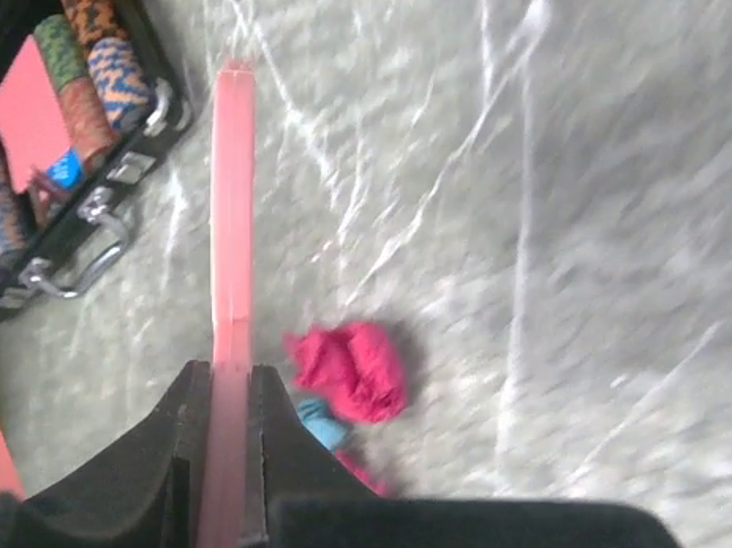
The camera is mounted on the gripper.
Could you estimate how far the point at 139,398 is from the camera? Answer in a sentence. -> The range from the camera to the point at 139,398 is 49.8cm.
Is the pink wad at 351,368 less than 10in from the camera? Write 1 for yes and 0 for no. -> 0
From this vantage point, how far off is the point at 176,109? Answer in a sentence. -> The distance from the camera to the point at 176,109 is 46.0cm.
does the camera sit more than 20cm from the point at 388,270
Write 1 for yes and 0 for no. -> 1
